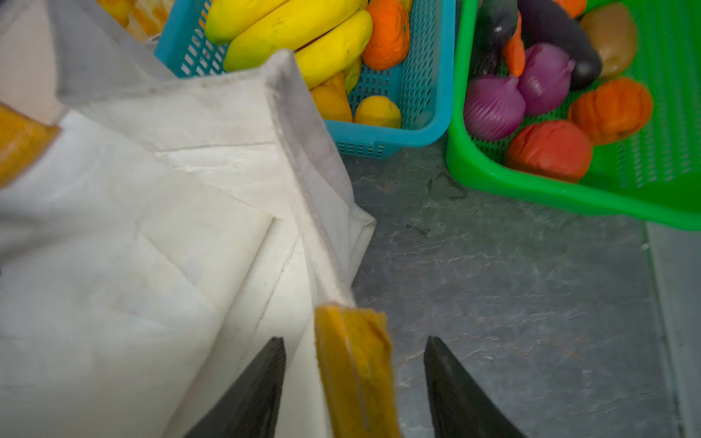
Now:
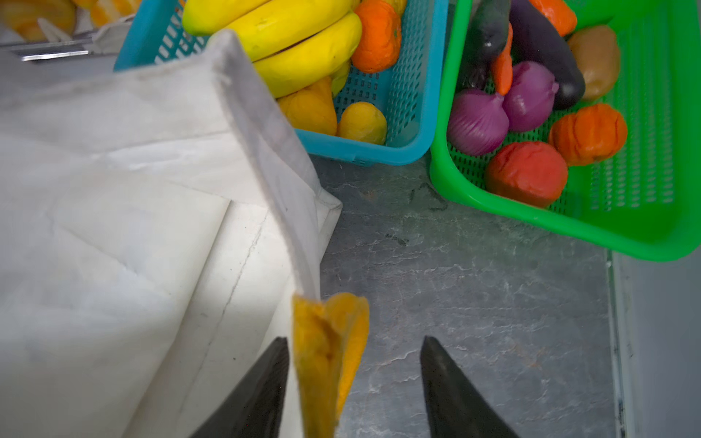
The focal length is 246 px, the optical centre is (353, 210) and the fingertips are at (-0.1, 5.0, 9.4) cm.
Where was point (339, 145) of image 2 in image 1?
[358, 131]
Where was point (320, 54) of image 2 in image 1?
[334, 50]
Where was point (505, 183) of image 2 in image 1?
[527, 164]
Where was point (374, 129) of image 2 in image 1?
[389, 119]
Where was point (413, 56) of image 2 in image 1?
[424, 46]
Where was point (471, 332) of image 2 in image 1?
[501, 321]
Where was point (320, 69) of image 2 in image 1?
[334, 64]
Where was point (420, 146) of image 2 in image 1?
[437, 128]
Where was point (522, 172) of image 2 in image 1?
[544, 150]
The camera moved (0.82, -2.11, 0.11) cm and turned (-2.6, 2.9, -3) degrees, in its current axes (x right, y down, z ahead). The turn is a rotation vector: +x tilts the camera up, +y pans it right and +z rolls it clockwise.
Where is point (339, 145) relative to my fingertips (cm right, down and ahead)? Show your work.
Match in image 1: (358, 131)
Lens distortion: small
Corrected for the turn = (358, 131) rotated by (2.6, -2.9, 3) degrees = (350, 119)
Parallax in y = 119 − 145 = -26 px
Pixels from centre = 119 − 210 = -91 px
Depth = (focal length × move down − pixels from centre × move ahead) / parallax = (246 × (-2.11) − (-91) × 0.11) / (-26) = (-519.06 − (-10.01)) / (-26) = -509.05 / (-26) = 19.6 cm
Right of the camera ≈ -1.1 cm
Down from the camera ≈ -4.8 cm
Offset = (right, down, depth) − fingertips = (-1.1, -4.8, 19.6) − (-0.1, 5.0, 9.4) = (-1.0, -9.8, 10.2) cm
Is that point where the fingertips would close? no
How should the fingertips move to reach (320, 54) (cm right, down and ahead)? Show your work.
Match in image 1: (334, 50)
Lens distortion: small
Corrected for the turn = (334, 50) rotated by (2.6, -2.9, 3) degrees = (330, 32)
Parallax in y = 32 − 54 = -22 px
Pixels from centre = 32 − 210 = -178 px
Depth = (focal length × move down − pixels from centre × move ahead) / parallax = (246 × (-2.11) − (-178) × 0.11) / (-22) = (-519.06 − (-19.58)) / (-22) = -499.48 / (-22) = 22.7 cm
Right of the camera ≈ -3.1 cm
Down from the camera ≈ -13.5 cm
Offset = (right, down, depth) − fingertips = (-3.1, -13.5, 22.7) − (-0.1, 5.0, 9.4) = (-3.0, -18.5, 13.3) cm
Is that point where the fingertips would close? no
